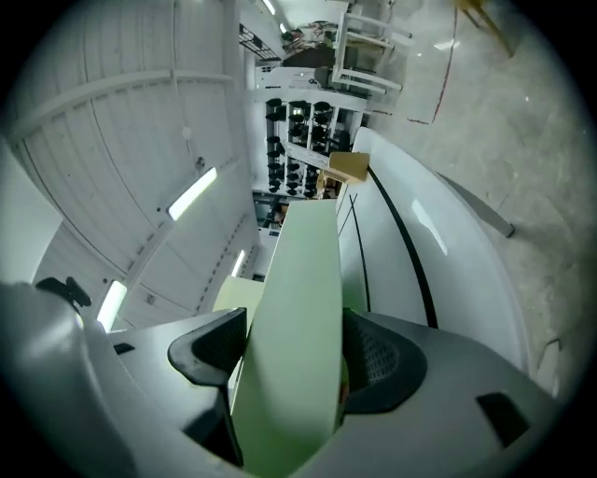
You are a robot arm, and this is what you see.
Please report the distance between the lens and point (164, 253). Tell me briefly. The estimated depth of point (164, 253) from the camera is 67.6 inches.
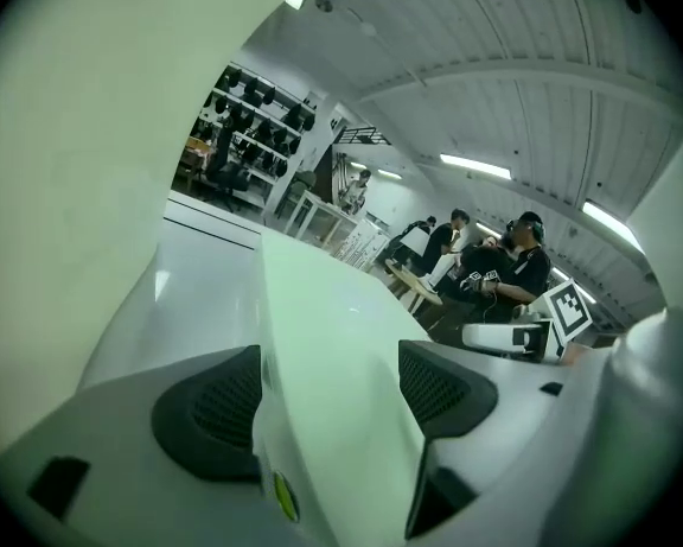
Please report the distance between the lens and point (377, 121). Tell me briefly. The estimated depth of point (377, 121) from the camera is 113.6 inches.
